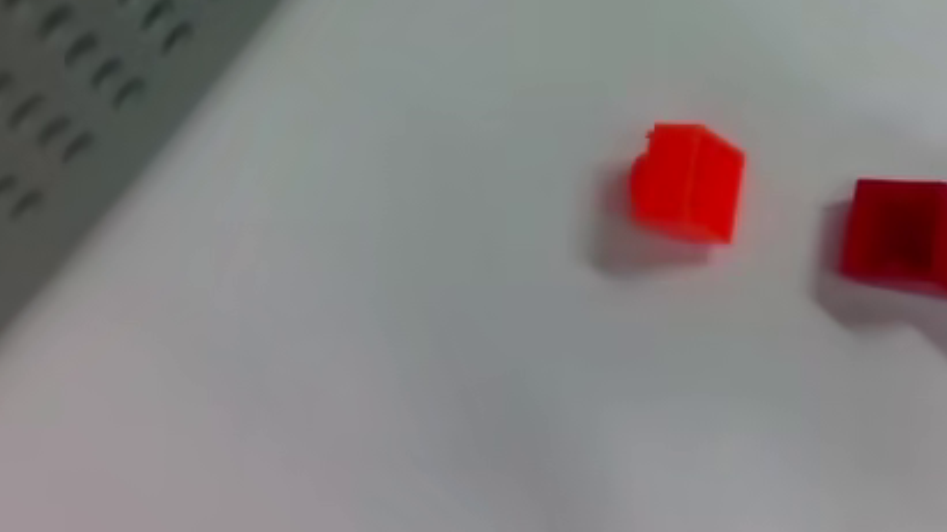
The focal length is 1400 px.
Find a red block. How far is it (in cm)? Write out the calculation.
Location: (687, 171)
Edges: (678, 237), (692, 125)
Apparent size = sqrt((692 - 678)^2 + (237 - 125)^2) = 113 px
Real size: about 1.8 cm
Distance from the camera = focal length * real size / apparent size = 1400 * 1.8 / 113 = 22.3 cm
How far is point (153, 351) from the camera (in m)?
0.23
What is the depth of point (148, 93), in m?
0.20
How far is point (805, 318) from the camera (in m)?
0.23
